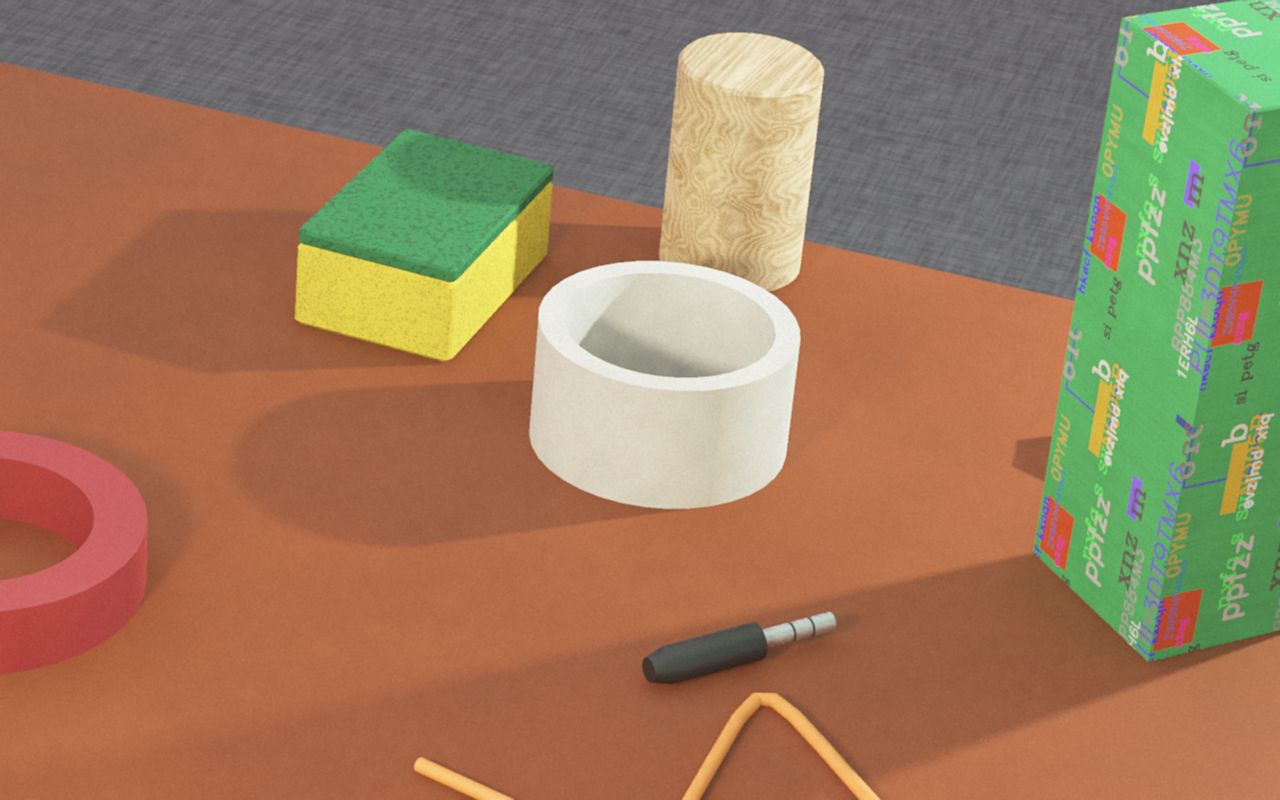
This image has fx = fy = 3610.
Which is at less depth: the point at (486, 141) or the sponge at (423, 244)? sponge at (423, 244)
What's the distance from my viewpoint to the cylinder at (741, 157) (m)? 1.37
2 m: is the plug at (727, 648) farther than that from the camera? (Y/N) N
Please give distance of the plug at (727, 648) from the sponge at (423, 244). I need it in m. 0.24
